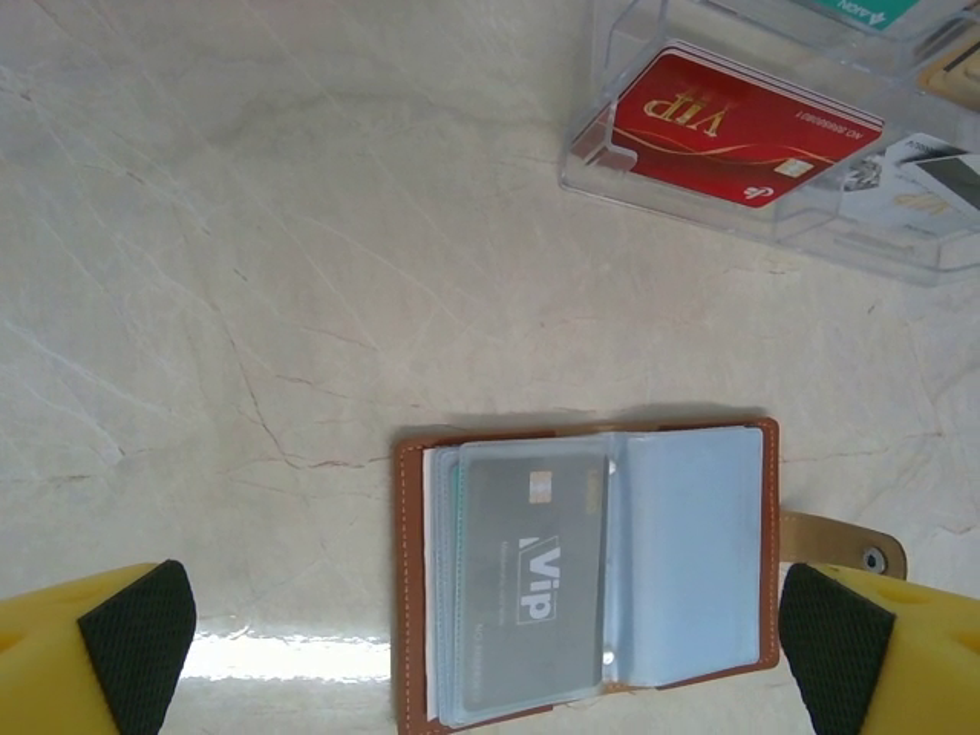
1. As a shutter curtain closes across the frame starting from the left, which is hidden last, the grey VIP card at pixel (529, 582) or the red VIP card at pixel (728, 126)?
The red VIP card.
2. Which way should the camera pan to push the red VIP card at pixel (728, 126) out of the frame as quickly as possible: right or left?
Left.
